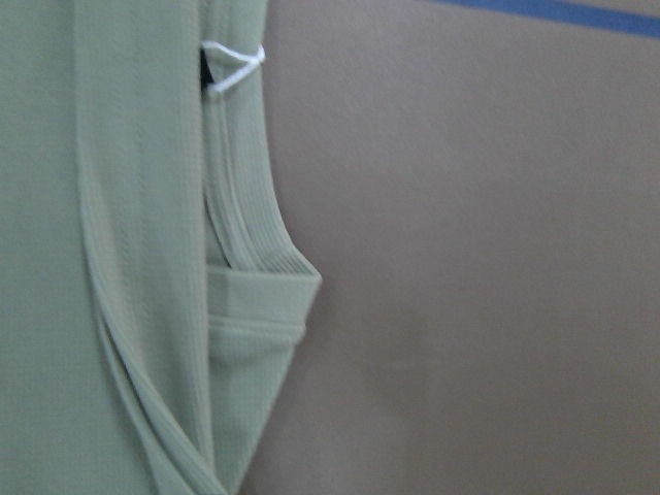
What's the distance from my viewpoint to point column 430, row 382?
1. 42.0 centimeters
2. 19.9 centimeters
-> 2.
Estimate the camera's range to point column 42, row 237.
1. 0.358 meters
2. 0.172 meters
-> 2.
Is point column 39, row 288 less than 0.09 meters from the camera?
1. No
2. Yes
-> 1.
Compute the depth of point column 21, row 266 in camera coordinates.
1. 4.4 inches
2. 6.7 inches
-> 2.
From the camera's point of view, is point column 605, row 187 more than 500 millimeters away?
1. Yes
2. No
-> 2.
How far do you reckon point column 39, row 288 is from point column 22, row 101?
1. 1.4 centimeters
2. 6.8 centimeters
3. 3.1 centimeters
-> 2.
